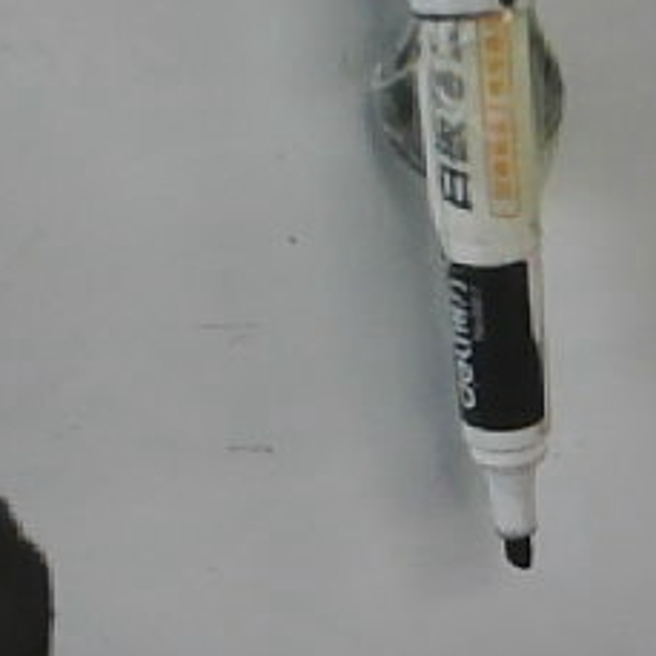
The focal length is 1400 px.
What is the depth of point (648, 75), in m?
0.232
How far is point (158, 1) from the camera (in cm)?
21.6
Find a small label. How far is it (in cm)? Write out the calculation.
Location: (488, 296)
Edge pixels: (453, 349), (535, 342)
Size in pixels = √((535 − 453)² + (349 − 342)²) = 82 px
Real size ≈ 1.3 cm
Depth = focal length × real size / size in pixels = 1400 × 1.3 / 82 = 22.2 cm
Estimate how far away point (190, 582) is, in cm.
25.7
